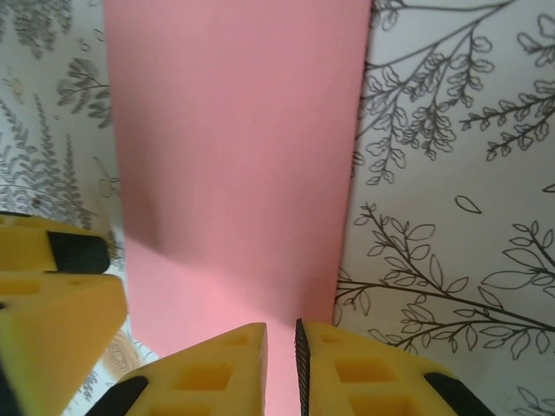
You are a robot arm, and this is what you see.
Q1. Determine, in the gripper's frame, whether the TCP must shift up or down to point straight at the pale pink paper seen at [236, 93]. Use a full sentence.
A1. In gripper coordinates, the vertical direction toward the pale pink paper seen at [236, 93] is up.

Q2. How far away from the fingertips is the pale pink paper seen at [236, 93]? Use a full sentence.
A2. Measured at the fingertips, my distance to the pale pink paper is 69 mm.

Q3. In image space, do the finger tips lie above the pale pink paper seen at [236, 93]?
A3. No.

